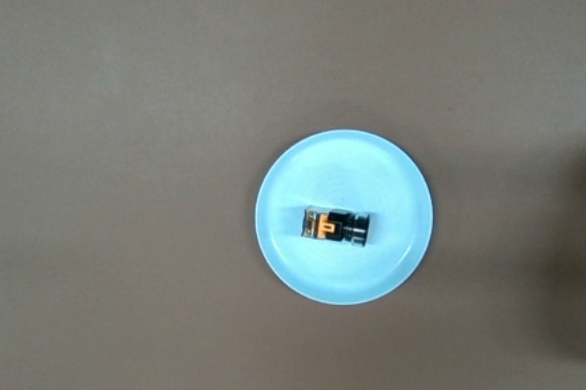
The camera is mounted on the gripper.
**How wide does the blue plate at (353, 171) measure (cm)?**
18.5

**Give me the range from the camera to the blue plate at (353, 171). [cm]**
54.1

